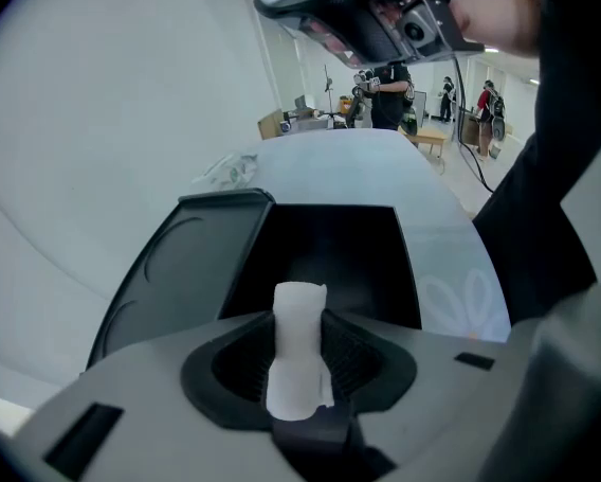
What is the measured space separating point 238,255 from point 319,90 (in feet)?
14.109

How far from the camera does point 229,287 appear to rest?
4.09 inches

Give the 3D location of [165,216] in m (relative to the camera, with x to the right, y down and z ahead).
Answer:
(-0.468, -0.082, 0.448)

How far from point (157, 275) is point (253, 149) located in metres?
0.477

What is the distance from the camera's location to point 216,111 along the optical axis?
60.9 centimetres

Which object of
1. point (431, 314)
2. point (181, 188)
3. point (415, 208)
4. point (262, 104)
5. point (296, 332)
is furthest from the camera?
point (262, 104)

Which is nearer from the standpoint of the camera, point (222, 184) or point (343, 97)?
point (222, 184)

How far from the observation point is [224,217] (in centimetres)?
15.1

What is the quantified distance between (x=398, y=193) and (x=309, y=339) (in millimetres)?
243

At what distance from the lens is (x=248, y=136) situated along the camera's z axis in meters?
0.911

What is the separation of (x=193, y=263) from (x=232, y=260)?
40 millimetres

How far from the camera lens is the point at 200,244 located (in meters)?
0.135

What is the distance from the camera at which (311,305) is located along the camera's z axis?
0.326 feet

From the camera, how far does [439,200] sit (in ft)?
0.666

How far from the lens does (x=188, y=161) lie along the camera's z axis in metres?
0.518

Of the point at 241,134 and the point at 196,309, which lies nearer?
the point at 196,309

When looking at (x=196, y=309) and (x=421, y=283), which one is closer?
(x=196, y=309)

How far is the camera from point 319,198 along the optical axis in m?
0.249

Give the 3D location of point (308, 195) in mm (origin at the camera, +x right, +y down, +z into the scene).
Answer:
(14, -76, 259)

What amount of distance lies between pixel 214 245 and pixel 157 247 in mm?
85

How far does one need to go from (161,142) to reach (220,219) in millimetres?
563

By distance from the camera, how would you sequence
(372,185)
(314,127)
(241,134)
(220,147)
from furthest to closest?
1. (314,127)
2. (241,134)
3. (220,147)
4. (372,185)

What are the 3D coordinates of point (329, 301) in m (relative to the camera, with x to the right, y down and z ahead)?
(0.029, 0.059, 0.151)
